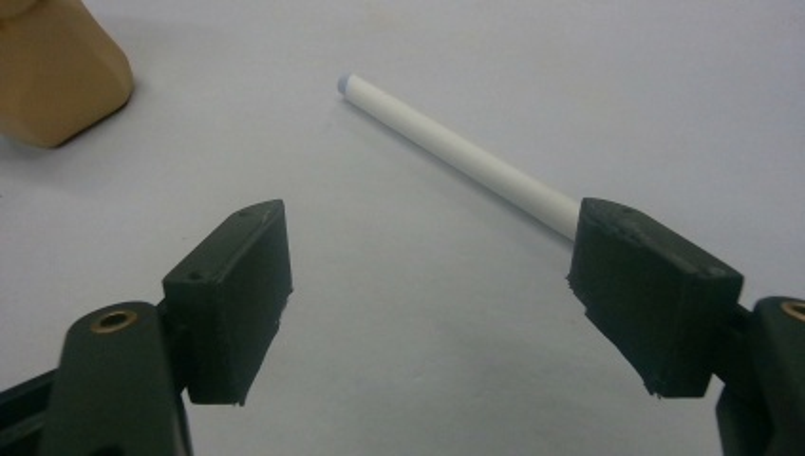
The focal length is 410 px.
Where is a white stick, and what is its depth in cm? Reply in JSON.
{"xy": [543, 202], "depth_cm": 15.4}
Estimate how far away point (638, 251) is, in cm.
7.8
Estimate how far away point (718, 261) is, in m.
0.071
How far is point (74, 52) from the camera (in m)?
0.188
